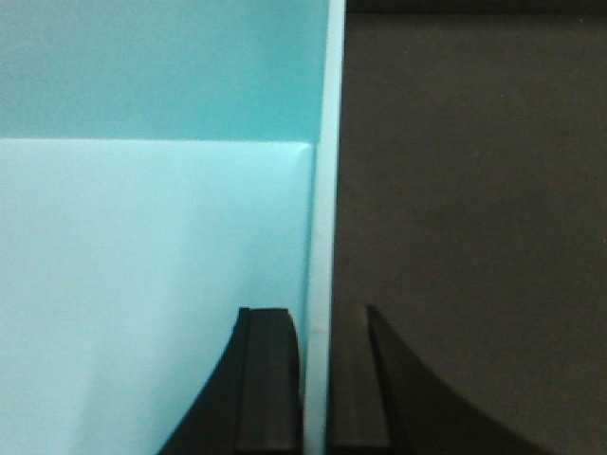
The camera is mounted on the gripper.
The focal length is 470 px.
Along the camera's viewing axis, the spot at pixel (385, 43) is 0.75 m out.
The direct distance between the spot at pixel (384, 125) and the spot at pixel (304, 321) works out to 0.48 m.
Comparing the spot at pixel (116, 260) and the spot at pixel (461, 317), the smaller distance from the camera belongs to the spot at pixel (116, 260).
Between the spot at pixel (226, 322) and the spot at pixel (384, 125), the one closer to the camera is the spot at pixel (226, 322).
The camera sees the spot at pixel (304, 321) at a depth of 0.21 m.
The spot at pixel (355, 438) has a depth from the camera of 0.07 m.
